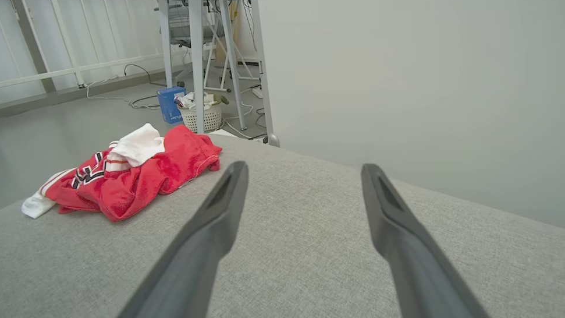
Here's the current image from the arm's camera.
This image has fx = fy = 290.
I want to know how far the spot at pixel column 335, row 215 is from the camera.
1.0 feet.
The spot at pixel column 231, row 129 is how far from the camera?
Looks like 5.2 feet.
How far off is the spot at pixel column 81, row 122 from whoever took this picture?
6.6 feet.
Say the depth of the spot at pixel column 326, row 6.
The camera is 1.9 feet from the spot at pixel column 326, row 6.
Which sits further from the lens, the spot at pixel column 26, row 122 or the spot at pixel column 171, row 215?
The spot at pixel column 26, row 122.
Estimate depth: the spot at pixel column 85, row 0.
I'd say 7.8 feet.
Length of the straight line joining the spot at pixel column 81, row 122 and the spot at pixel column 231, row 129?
About 4.0 feet apart.
